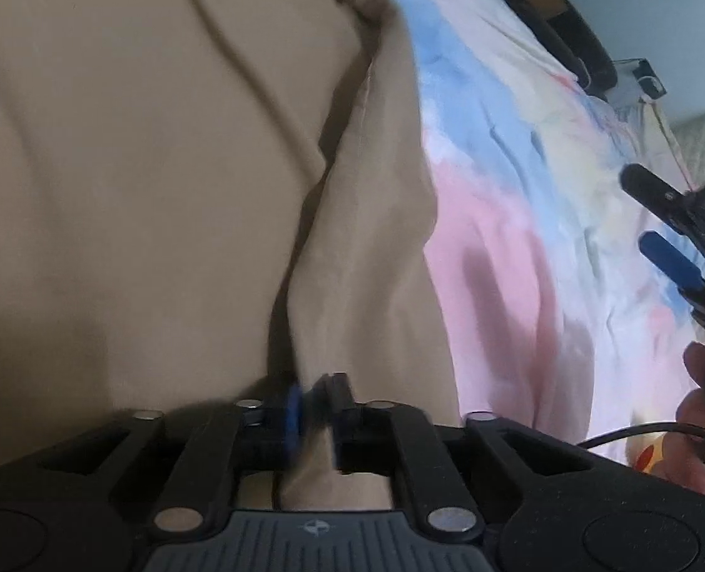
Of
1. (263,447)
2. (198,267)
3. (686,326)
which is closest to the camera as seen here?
(263,447)

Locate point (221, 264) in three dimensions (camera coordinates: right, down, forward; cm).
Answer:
(-4.3, -0.7, 15.2)

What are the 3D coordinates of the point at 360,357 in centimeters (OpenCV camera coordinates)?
(0.3, 2.6, 17.1)

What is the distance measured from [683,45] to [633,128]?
0.60 m

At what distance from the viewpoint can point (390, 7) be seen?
0.28m

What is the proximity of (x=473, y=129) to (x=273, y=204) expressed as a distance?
242mm

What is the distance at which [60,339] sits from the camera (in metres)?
0.11

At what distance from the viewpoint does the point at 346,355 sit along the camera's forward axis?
16.8cm

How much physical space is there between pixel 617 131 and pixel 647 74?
0.70m

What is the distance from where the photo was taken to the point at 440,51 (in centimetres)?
37.6

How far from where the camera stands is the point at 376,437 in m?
0.10

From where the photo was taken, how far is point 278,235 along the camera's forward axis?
17.0cm

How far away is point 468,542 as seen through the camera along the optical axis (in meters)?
0.06

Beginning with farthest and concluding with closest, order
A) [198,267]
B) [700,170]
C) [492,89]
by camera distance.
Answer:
[700,170], [492,89], [198,267]

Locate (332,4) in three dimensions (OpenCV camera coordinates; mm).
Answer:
(-10, -185, 270)

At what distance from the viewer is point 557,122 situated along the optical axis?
584 millimetres

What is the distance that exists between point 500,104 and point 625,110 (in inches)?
52.10

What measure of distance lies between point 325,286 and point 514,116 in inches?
14.86

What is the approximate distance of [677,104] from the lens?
1.39 m

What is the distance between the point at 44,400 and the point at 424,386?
0.452 ft

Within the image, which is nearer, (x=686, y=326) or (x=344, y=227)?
(x=344, y=227)

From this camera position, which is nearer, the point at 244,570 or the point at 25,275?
the point at 244,570
